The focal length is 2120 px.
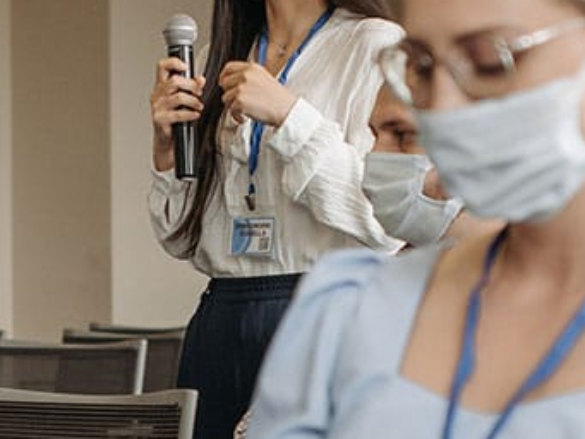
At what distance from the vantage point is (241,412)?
3019mm

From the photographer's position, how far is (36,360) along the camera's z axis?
14.5 feet

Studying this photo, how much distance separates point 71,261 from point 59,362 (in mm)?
5363

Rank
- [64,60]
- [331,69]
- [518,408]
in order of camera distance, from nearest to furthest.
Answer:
[518,408] → [331,69] → [64,60]

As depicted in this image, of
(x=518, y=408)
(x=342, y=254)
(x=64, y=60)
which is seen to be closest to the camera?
(x=518, y=408)

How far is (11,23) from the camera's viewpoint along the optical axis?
32.9 ft

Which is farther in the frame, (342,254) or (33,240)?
(33,240)

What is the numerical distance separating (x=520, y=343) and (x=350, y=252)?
0.85 ft

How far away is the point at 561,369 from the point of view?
1.52 metres

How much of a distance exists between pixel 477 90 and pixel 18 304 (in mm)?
8491

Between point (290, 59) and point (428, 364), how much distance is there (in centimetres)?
161

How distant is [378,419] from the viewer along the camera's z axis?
1569 millimetres

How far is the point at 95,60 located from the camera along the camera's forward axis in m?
9.50

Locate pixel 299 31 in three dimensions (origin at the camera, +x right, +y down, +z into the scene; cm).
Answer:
(1, -28, 322)

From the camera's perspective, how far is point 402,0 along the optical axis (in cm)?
170

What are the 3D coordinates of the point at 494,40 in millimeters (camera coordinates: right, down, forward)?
(149, -133, 1607)

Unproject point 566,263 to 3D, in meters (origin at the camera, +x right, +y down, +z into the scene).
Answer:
(0.21, 0.03, 1.63)

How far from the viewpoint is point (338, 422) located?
1626 millimetres

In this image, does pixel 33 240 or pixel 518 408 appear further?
pixel 33 240

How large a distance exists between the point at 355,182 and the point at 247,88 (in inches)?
8.2

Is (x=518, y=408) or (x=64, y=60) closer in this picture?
(x=518, y=408)

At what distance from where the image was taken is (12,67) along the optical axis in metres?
10.0

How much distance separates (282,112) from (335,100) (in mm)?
197
